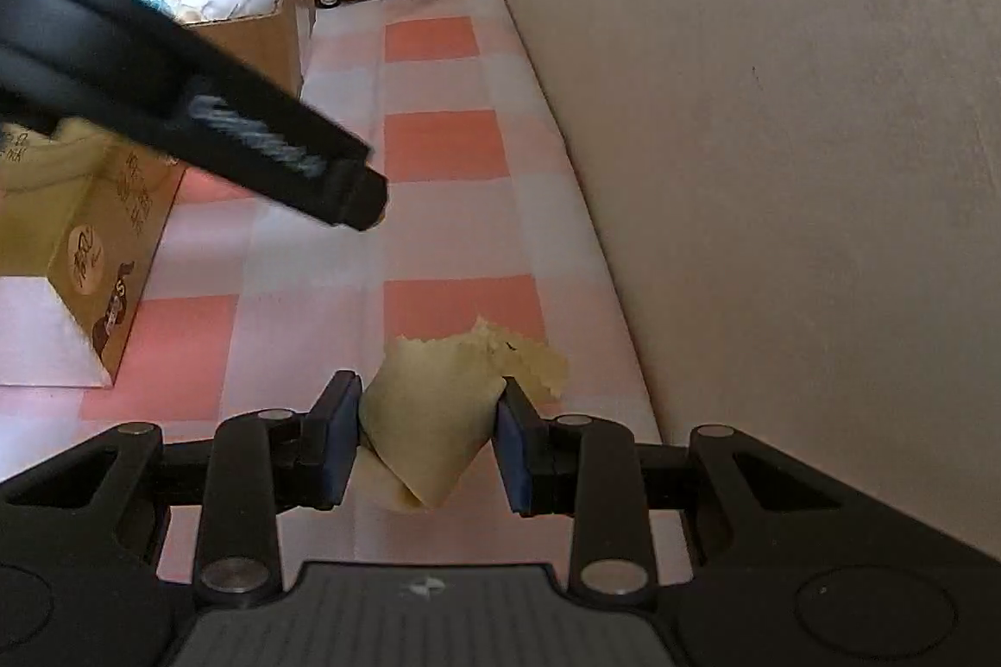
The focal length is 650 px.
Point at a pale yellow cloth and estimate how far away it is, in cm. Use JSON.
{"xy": [431, 418], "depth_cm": 13.0}
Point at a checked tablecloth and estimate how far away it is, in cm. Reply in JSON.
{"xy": [442, 149], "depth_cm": 29.5}
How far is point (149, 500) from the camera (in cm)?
7.6
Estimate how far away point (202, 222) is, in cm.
26.7
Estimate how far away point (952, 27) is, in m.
0.067
